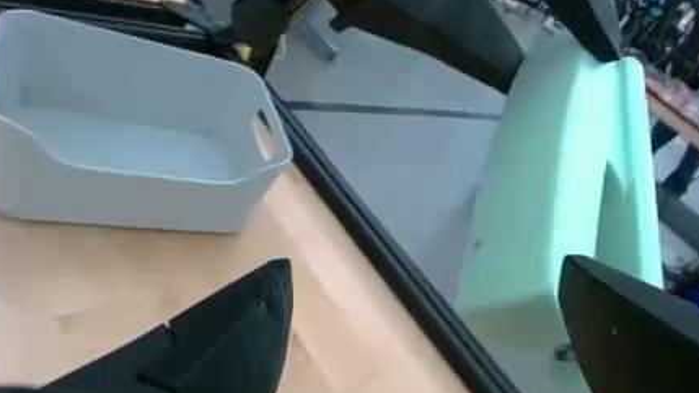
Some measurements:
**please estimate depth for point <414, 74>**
That's 140.6 inches.

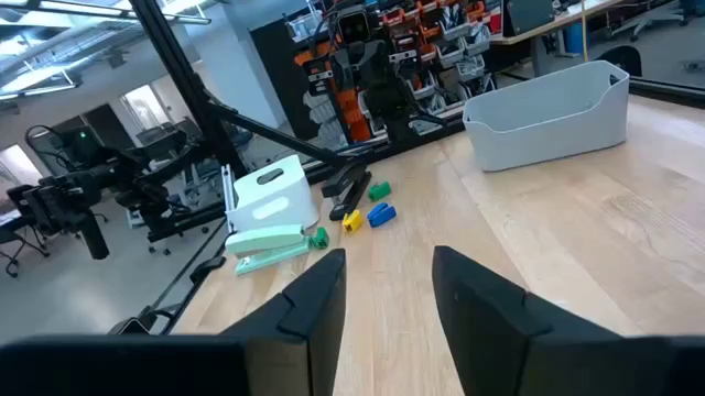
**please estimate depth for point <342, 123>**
That's 106.5 inches.

